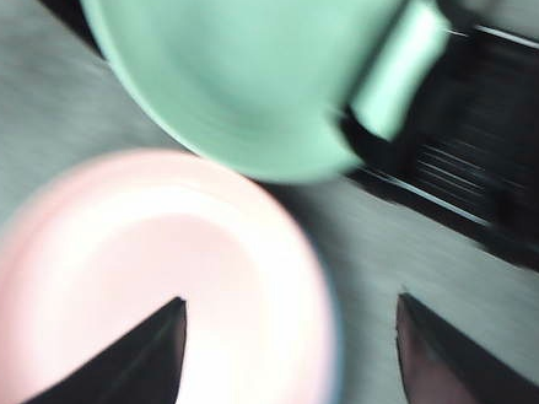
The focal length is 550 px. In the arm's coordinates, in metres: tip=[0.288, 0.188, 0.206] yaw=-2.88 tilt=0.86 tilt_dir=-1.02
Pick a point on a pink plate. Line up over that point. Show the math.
Pink plate: pixel (145, 294)
Spot straight below the gripper: (399, 389)
Offset right in the image ≈ -0.140 m
Offset up in the image ≈ 0.053 m
Image right, in the arm's axes = (cos(yaw), sin(yaw)) = (cos(-2.88), sin(-2.88)) = (-0.966, -0.259)
Image up, in the arm's axes = (-sin(yaw), cos(yaw)) = (0.259, -0.966)
Move = offset right × image right + offset up × image up = -0.140 × (-0.966, -0.259) + 0.053 × (0.259, -0.966) = (0.149, -0.015) m
Target = tip + move = (0.288, 0.188) + (0.149, -0.015) = (0.437, 0.173) m
Distance to move = √(0.149² + (-0.015)²) = 0.150 m
Lined up already (within 0.02 m)? 0.150 ≥ 0.02, so no
